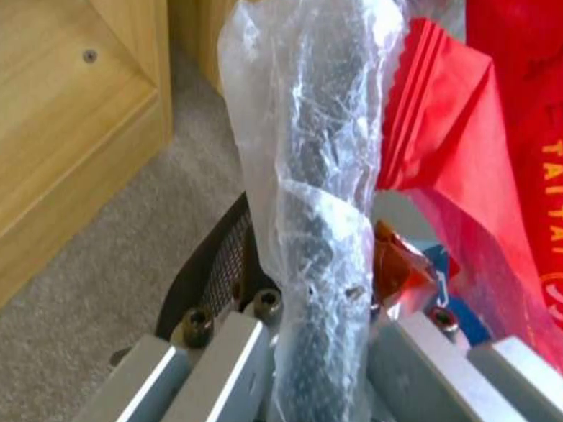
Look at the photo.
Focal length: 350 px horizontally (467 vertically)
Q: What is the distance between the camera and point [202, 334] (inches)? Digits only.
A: 3.9
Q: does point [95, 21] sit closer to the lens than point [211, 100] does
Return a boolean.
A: true
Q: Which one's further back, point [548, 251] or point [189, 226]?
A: point [189, 226]
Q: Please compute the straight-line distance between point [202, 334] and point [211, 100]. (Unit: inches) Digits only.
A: 17.1
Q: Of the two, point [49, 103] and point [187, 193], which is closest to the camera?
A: point [49, 103]
